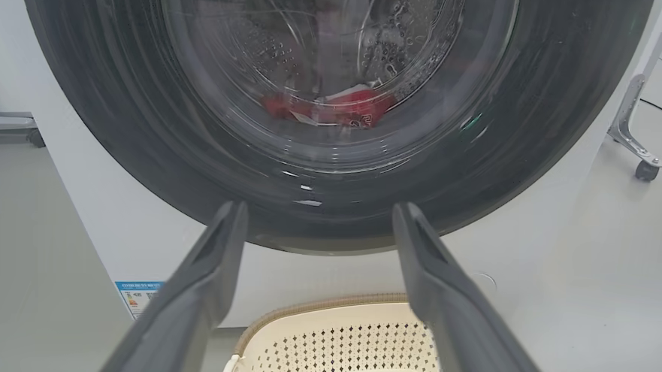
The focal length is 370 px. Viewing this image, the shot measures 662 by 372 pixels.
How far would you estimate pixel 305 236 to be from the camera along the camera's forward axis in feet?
1.290

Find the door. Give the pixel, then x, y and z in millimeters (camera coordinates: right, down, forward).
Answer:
(71, 75), at (-210, -90, 286)

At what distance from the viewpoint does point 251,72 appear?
0.367m

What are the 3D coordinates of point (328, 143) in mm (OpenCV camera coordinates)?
(-2, -45, 379)

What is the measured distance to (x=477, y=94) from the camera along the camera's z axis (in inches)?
13.52

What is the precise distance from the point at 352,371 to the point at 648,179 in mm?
954

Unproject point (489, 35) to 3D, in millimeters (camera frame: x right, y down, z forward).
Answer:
(144, -136, 326)

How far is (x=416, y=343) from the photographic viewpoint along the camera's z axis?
1.487ft

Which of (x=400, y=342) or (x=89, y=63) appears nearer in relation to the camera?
(x=89, y=63)

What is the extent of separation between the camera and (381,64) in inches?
14.73

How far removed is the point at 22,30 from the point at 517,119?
16.70 inches

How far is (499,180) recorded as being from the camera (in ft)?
1.159

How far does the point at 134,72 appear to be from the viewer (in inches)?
11.94

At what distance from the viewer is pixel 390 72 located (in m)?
0.379

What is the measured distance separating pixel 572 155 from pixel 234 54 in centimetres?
36.0

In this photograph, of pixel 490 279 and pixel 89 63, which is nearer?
pixel 89 63

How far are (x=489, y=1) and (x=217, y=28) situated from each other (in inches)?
9.68

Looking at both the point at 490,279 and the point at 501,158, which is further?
the point at 490,279
